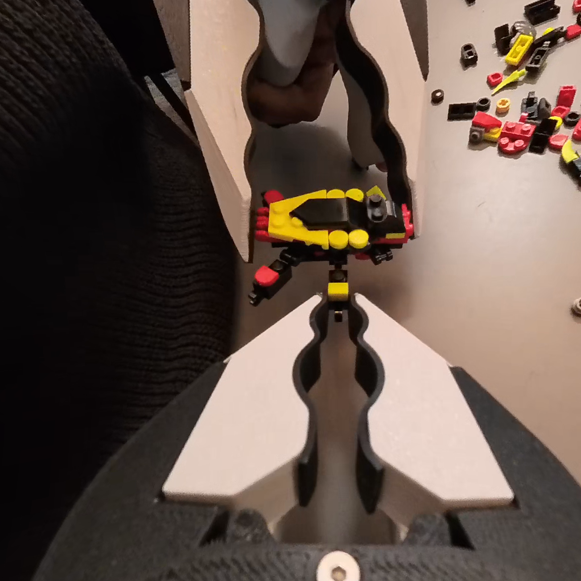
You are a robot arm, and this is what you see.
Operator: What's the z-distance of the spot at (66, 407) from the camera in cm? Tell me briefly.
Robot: Roughly 16.2 centimeters.
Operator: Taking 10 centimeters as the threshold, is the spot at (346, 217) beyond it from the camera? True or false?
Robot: true
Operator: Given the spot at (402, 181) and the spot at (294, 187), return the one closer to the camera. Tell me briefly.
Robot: The spot at (402, 181), it seems.
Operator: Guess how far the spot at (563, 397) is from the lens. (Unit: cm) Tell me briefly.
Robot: It's 13.3 centimeters away.
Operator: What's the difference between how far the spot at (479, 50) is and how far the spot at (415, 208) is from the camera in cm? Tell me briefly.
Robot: I'd say 8.4 centimeters.
